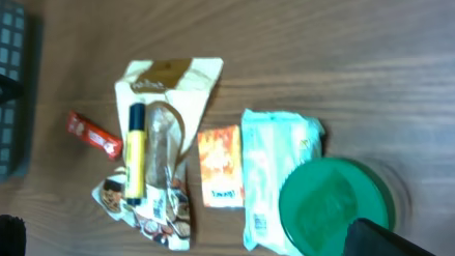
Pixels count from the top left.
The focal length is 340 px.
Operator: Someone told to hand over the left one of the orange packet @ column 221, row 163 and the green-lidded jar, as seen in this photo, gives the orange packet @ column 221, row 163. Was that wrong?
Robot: no
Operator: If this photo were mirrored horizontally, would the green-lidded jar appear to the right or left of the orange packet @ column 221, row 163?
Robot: left
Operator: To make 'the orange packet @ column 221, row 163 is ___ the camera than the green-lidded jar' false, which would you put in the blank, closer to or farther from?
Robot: closer to
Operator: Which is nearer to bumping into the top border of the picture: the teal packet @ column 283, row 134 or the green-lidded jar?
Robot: the teal packet
